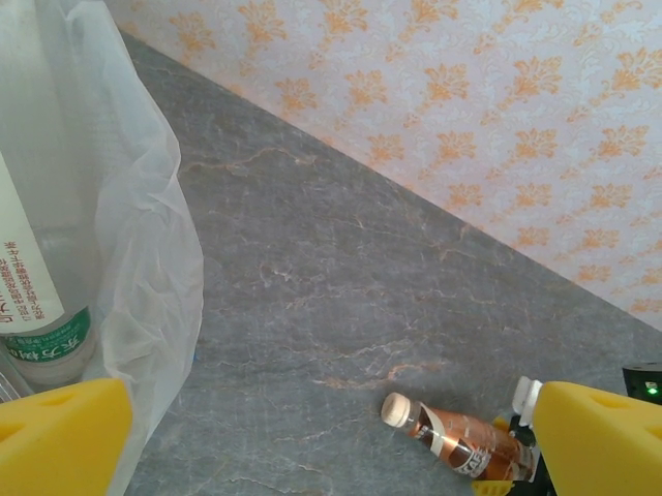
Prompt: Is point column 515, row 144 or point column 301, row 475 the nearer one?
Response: Point column 301, row 475

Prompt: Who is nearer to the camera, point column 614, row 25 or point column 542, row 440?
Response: Point column 542, row 440

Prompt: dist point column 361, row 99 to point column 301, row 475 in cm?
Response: ~42.8cm

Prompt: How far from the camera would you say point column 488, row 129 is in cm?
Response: ~50.7cm

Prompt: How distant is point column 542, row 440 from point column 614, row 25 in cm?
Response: ~45.1cm

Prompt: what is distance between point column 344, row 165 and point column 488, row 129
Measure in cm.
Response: ~19.0cm

